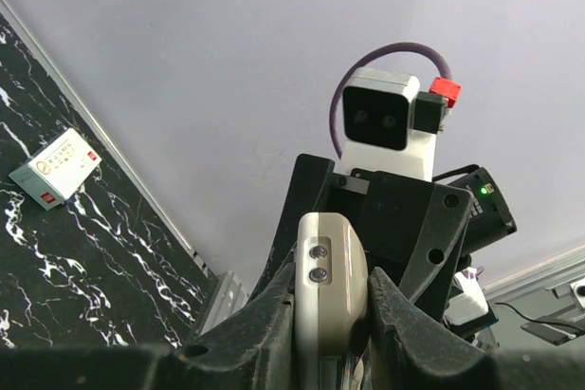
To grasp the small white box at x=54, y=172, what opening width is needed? Approximately 2.4 in.
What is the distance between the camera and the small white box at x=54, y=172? Approximately 19.0 in.
